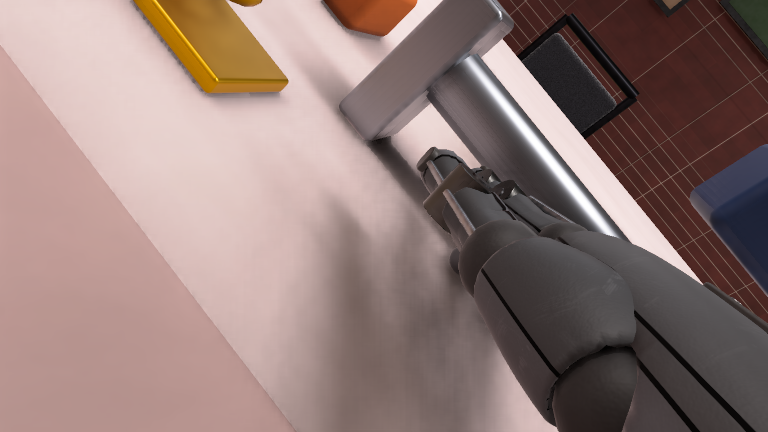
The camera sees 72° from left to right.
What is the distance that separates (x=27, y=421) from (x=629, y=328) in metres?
0.076

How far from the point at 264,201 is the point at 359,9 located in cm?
18.3

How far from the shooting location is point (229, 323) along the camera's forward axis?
10.4cm

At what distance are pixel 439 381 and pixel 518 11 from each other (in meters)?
4.288

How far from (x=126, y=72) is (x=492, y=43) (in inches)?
5.40

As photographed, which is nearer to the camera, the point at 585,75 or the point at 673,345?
the point at 673,345

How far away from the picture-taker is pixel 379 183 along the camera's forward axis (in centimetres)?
19.9

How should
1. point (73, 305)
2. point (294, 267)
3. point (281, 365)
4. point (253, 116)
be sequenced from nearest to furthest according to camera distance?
point (73, 305) → point (281, 365) → point (294, 267) → point (253, 116)

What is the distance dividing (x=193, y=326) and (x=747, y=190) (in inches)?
6.72

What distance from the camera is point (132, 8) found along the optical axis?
0.481ft

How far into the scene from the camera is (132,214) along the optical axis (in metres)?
0.102

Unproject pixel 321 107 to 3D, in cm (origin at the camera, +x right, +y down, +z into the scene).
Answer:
(-2.4, -4.1, 20.2)

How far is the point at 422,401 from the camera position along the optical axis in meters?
0.135

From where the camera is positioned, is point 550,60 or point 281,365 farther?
point 550,60

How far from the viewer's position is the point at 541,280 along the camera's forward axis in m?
0.089

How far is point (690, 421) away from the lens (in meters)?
0.061

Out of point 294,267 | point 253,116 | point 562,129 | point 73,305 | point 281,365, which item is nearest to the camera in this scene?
point 73,305

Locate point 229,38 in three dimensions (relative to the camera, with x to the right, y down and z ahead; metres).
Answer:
(-0.048, -0.055, 0.165)

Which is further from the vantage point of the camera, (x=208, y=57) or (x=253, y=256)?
(x=208, y=57)

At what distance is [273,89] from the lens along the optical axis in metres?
0.176

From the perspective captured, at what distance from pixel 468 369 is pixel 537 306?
8.3cm

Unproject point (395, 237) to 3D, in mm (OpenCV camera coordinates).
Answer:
(4, 7, 181)

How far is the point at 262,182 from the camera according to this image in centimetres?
14.2
